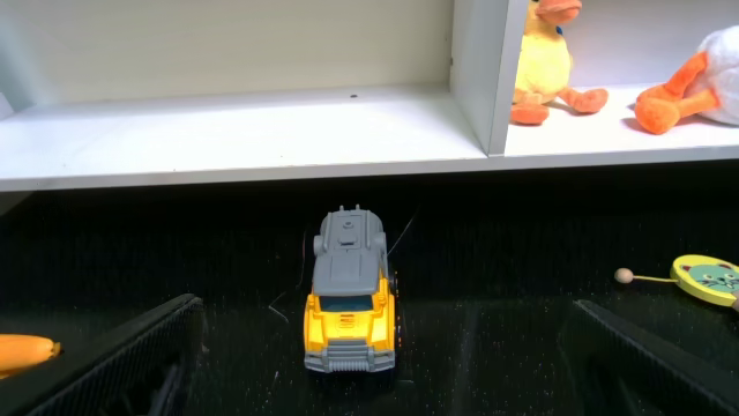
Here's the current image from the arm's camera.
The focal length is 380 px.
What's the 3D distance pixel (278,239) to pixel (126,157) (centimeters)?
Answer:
15.4 cm
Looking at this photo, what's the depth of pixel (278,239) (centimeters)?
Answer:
38.1 cm
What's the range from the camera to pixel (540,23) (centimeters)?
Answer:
32.5 cm
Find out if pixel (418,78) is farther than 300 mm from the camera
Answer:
yes
